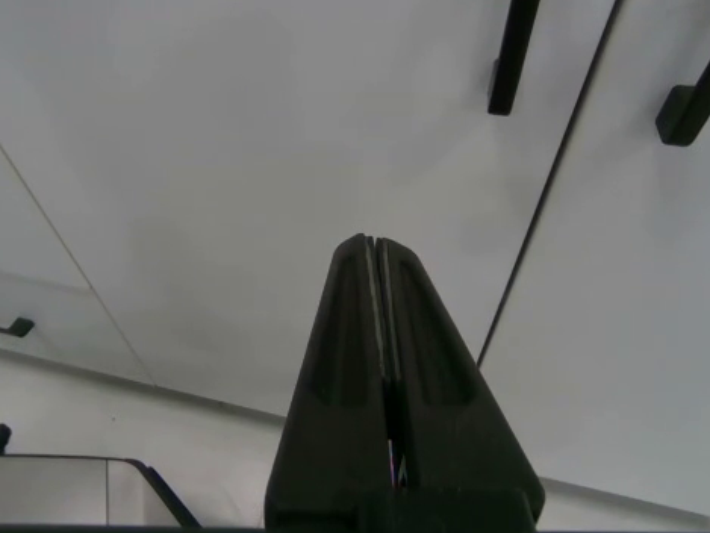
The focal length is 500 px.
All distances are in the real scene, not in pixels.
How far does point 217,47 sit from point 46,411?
706mm

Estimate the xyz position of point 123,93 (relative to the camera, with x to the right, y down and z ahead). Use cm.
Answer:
(-15.0, -11.3, 31.7)

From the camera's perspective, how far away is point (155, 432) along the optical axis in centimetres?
73.2

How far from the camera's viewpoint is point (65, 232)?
44.5 cm

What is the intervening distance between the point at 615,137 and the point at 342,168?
16.3 cm

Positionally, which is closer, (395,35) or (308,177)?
(395,35)

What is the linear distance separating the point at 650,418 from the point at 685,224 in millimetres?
270

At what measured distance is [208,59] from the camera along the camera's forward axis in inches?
11.38

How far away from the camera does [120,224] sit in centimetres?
42.3

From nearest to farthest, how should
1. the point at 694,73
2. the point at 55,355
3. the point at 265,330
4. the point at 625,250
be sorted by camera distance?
the point at 694,73
the point at 625,250
the point at 265,330
the point at 55,355

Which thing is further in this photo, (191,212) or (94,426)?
(94,426)

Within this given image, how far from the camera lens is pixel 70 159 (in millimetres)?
371

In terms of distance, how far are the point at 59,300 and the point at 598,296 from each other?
0.55 metres

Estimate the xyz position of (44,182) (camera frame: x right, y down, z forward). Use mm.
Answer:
(-254, -69, 397)

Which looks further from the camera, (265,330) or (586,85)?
(265,330)

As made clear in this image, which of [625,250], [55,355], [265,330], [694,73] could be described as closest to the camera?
[694,73]

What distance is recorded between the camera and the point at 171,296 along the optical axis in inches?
19.58

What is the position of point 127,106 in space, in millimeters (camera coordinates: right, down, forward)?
(-151, -106, 325)

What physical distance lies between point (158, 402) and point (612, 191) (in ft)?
2.29

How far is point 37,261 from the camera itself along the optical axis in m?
0.49

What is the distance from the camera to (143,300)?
20.19 inches

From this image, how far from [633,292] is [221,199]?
0.32 meters

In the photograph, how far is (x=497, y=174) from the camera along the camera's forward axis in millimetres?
318
